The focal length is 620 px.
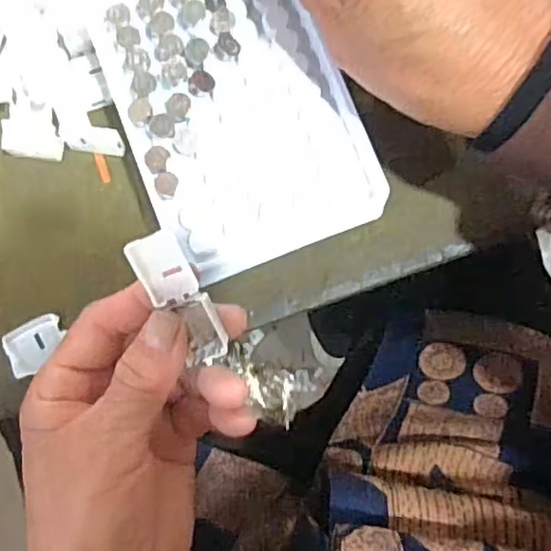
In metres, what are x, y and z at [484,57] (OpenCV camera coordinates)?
(0.068, -0.072, 0.218)

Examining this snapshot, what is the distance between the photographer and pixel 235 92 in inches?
10.72

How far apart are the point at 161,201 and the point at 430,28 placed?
12.1cm

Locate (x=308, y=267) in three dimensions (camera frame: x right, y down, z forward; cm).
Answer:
(1.4, -0.3, 28.8)

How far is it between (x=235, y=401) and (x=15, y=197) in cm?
15.2

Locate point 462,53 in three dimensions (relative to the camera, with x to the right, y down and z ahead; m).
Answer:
(0.061, -0.073, 0.217)

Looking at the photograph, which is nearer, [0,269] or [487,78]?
[487,78]

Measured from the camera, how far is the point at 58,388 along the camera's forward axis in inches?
9.19

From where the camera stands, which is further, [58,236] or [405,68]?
[58,236]

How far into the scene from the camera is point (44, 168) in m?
0.291

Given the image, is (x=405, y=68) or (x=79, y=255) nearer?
(x=405, y=68)

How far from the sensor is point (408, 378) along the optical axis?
441mm

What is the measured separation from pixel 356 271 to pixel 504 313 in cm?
20.7

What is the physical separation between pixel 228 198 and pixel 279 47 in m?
0.070

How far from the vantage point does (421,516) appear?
11.95 inches

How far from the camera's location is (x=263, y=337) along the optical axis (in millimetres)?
982

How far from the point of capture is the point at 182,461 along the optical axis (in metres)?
0.255

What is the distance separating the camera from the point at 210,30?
0.904ft

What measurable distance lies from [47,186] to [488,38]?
0.646 feet

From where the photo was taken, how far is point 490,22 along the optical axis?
0.714 ft

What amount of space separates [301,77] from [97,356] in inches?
5.83
